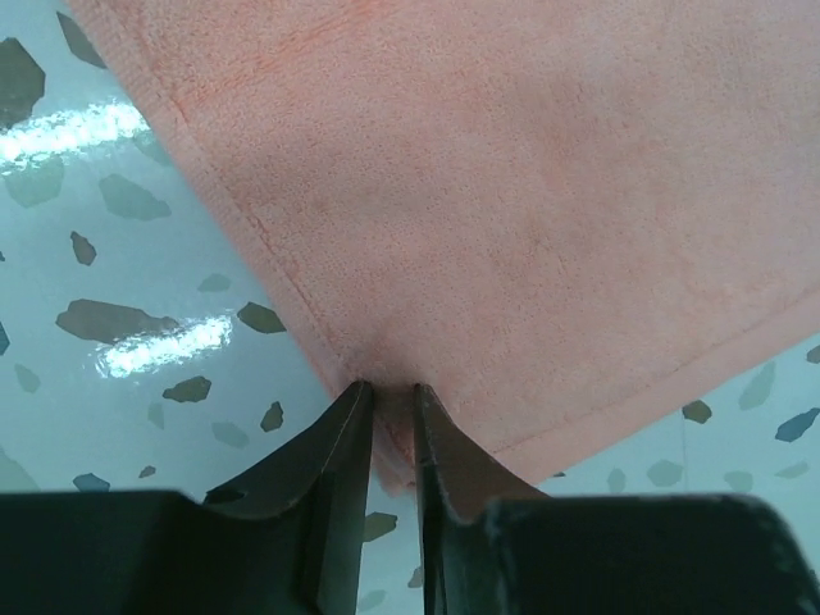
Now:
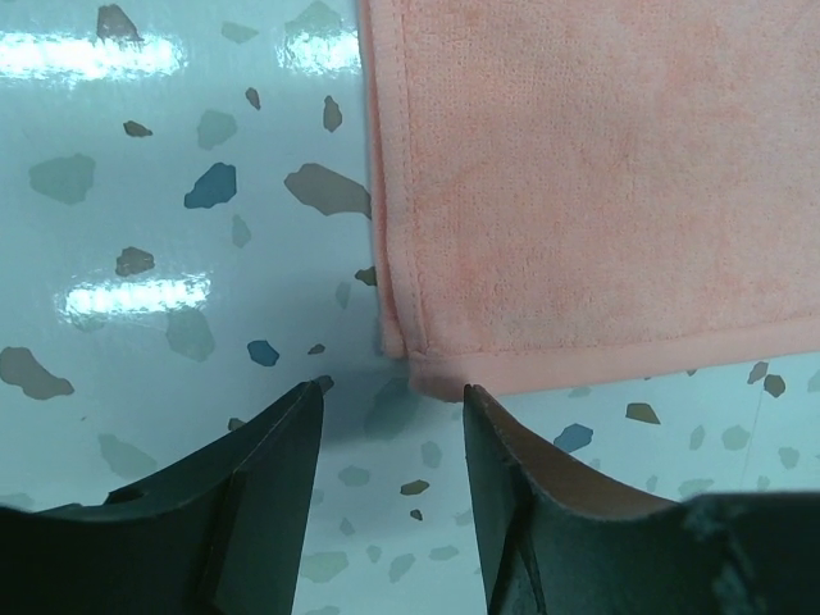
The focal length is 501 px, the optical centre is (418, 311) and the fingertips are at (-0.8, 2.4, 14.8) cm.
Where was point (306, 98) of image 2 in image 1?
[48, 238]
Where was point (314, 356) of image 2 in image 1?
[147, 479]
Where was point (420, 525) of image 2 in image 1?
out of view
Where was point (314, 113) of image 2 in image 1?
[63, 251]
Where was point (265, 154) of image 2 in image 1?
[24, 301]
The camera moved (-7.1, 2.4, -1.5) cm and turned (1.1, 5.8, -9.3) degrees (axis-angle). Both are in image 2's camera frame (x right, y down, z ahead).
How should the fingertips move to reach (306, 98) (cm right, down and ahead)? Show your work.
Same point in image 1: (48, 238)
Lens distortion: small
Corrected for the turn = (48, 238) rotated by (-1.1, -5.8, 9.3) degrees = (-17, 174)
Disparity in x = -17 − 306 = -323 px
Pixels from centre = -17 − 418 = -435 px
Depth = (focal length × move right − pixels from centre × move ahead) / disparity = (501 × (-7.1) − (-435) × (-1.5)) / (-323) = (-3557.1 − 652.5) / (-323) = -4209.6 / (-323) = 13.0 cm
Right of the camera = (x − centre x) × depth / focal length = (306 − 418) × 13.0 / 501 = -2.9 cm
Down from the camera = (y − centre y) × depth / focal length = (98 − 311) × 13.0 / 501 = -5.5 cm
Offset = (right, down, depth) − fingertips = (-2.9, -5.5, 13.0) − (-0.8, 2.4, 14.8) = (-2.1, -7.9, -1.8) cm
Between the fingers? no
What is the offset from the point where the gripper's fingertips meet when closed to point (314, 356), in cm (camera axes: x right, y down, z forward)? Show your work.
Same point in image 1: (147, 479)
Lens distortion: small
Corrected for the turn = (147, 479) rotated by (-1.1, -5.8, 9.3) degrees = (49, 448)
Disparity in x = 49 − 314 = -265 px
Pixels from centre = 49 − 418 = -369 px
Depth = (focal length × move right − pixels from centre × move ahead) / disparity = (501 × (-7.1) − (-369) × (-1.5)) / (-265) = (-3557.1 − 553.5) / (-265) = -4110.6 / (-265) = 15.5 cm
Right of the camera = (x − centre x) × depth / focal length = (314 − 418) × 15.5 / 501 = -3.2 cm
Down from the camera = (y − centre y) × depth / focal length = (356 − 311) × 15.5 / 501 = 1.4 cm
Offset = (right, down, depth) − fingertips = (-3.2, 1.4, 15.5) − (-0.8, 2.4, 14.8) = (-2.4, -1.0, 0.7) cm
Between the fingers? maybe
